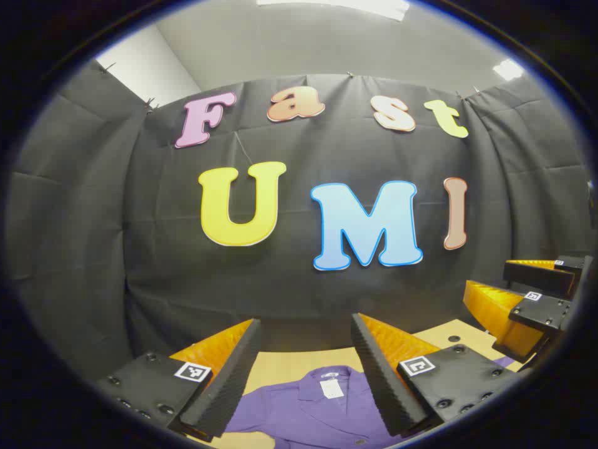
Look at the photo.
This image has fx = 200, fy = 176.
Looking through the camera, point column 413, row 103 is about 29 in away.
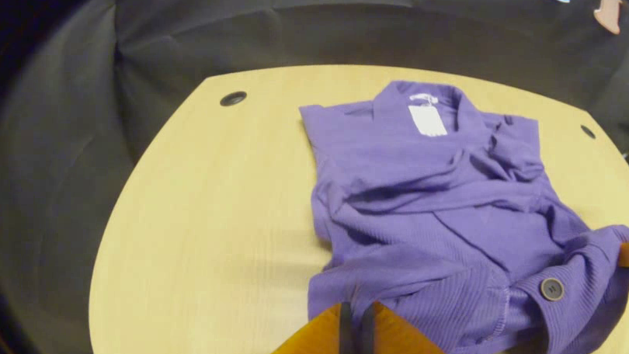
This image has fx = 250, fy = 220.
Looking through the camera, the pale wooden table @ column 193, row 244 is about 11 in away.
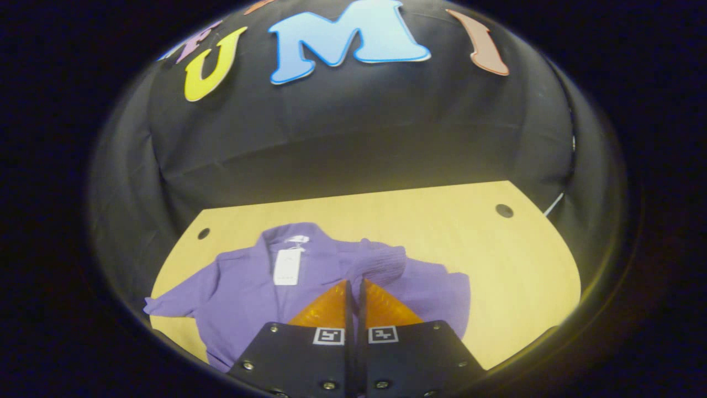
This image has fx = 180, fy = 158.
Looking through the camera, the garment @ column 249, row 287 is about 10 in away.
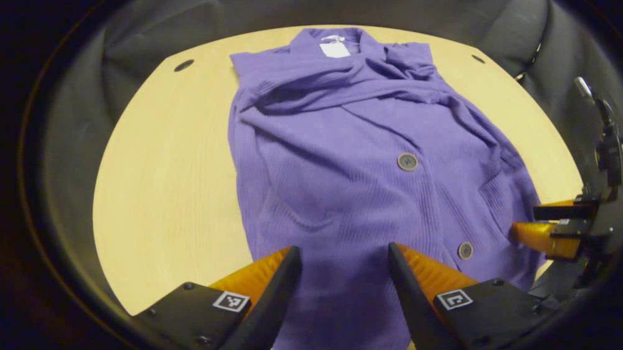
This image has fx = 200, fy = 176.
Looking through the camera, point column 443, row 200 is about 6 in away.
